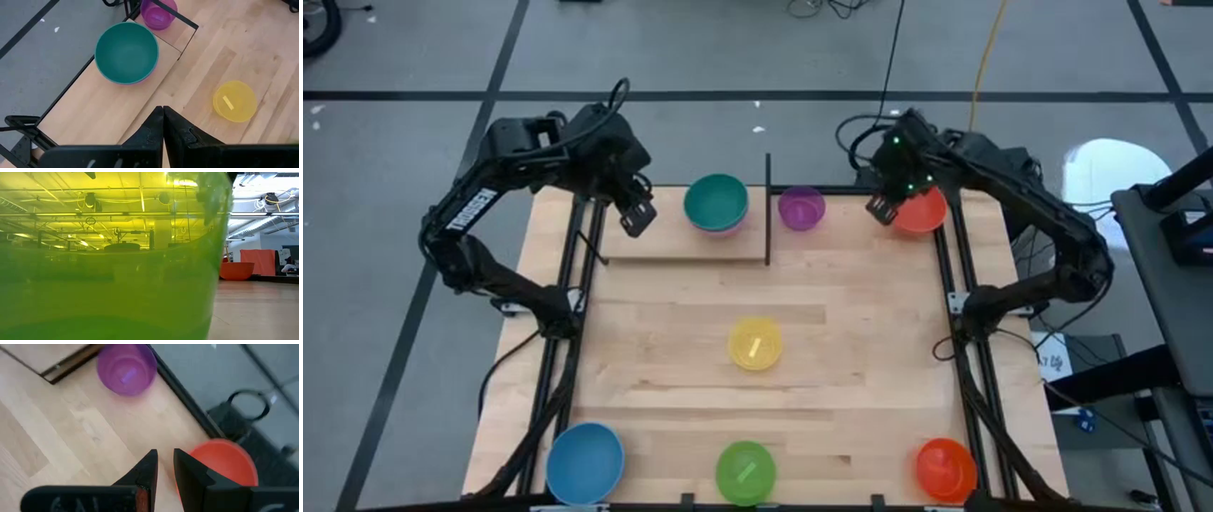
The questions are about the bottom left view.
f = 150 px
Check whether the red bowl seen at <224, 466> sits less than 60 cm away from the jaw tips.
yes
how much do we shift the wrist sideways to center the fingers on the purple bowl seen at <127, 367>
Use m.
0.060 m to the left
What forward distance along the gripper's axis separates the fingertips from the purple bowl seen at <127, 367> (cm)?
26.2 cm
